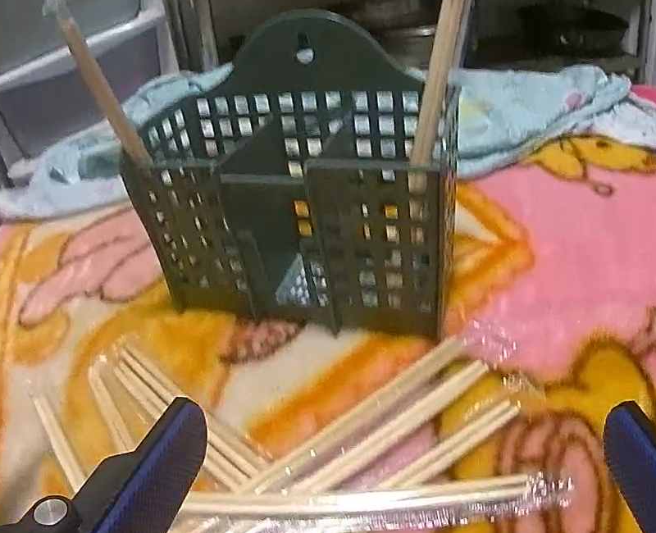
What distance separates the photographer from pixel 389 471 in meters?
0.21

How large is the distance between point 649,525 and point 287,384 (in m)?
0.20

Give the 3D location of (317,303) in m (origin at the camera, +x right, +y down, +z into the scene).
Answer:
(-0.006, 0.021, 0.280)

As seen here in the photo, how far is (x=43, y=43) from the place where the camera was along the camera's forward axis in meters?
0.64

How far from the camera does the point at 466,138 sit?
1.377 feet

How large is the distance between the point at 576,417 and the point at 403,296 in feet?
0.35

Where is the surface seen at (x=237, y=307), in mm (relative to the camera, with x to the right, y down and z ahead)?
(-55, 24, 303)

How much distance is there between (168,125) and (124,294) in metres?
0.12

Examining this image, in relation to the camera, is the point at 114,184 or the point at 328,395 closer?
the point at 328,395

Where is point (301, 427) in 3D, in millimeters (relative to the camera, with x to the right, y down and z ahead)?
(-14, 78, 237)

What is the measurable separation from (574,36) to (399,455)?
48.23 inches

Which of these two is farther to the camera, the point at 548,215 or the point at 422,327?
the point at 548,215

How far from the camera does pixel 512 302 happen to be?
0.28 metres

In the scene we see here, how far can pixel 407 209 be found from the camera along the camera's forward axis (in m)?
0.22

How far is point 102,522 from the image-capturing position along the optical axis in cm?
7.0

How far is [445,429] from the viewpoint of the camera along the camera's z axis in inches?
8.66

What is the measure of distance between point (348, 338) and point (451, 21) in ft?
0.59

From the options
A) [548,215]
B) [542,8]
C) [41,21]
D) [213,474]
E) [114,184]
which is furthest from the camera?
[542,8]

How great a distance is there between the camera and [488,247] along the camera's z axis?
324 mm

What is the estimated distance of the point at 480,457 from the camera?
0.21 metres

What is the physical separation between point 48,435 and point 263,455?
0.14 m

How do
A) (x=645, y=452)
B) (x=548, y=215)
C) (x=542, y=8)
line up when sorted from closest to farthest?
(x=645, y=452) → (x=548, y=215) → (x=542, y=8)

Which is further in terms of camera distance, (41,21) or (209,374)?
(41,21)
